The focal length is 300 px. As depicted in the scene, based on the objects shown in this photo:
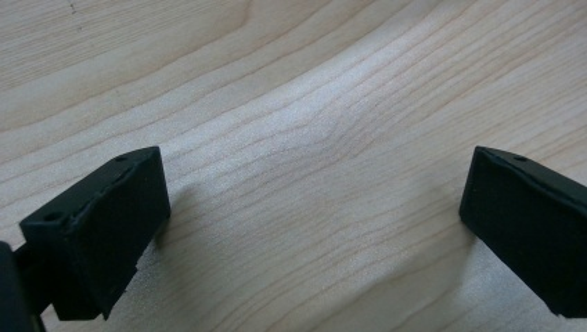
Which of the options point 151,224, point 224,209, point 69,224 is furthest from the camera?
point 224,209

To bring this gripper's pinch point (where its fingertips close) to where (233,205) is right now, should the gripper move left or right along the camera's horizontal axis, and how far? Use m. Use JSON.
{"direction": "left", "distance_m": 0.030}

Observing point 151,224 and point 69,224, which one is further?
point 151,224

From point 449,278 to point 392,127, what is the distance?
0.180 feet

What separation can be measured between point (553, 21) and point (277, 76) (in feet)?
0.422

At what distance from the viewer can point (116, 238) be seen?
66 millimetres

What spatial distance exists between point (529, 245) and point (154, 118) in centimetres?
11.9

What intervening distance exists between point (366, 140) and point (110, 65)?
10.5 cm

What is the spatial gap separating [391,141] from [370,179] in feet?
0.057

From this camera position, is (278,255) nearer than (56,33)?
Yes

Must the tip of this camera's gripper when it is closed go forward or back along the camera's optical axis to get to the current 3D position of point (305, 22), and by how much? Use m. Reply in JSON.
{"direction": "forward", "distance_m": 0.019}

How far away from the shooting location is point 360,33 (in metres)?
0.129

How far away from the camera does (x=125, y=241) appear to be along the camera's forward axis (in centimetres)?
6.9

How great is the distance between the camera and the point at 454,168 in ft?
0.355

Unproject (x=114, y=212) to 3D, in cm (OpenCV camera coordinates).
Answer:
(-3.9, 1.0, 6.5)

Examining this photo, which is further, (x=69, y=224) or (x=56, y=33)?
(x=56, y=33)

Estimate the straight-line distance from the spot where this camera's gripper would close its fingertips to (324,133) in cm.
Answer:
1.4

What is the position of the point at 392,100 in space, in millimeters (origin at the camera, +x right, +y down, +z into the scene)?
(39, -26, 118)

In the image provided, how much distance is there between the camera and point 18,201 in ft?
0.326

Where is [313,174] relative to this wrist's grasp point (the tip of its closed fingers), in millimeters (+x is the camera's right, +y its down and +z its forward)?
(-3, 1, -6)

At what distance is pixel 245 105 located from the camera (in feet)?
0.377

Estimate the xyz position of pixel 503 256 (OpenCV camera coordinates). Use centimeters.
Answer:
(5.1, 2.2, 7.3)

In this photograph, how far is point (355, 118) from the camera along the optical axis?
0.375ft

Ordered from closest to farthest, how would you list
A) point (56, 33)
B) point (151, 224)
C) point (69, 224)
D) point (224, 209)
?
point (69, 224) < point (151, 224) < point (224, 209) < point (56, 33)

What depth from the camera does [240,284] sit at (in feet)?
0.302

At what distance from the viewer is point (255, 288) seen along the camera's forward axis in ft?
0.300
